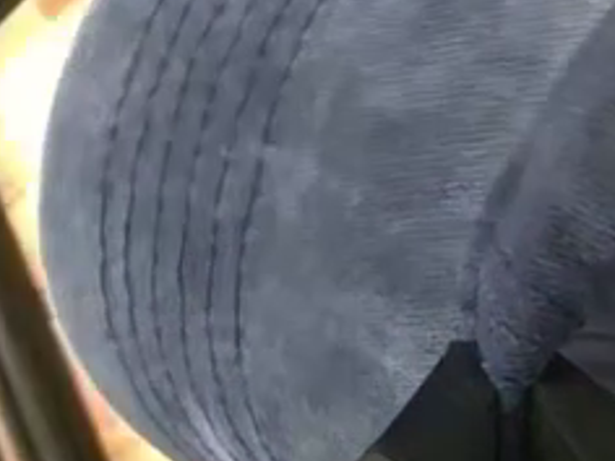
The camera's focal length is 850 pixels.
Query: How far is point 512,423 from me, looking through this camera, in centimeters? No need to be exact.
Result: 9 cm
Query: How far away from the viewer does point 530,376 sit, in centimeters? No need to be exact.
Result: 9 cm
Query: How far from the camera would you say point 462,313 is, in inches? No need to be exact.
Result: 4 in
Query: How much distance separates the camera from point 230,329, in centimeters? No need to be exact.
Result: 13 cm
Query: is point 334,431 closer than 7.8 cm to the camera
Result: no
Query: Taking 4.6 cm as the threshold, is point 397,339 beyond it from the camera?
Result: yes
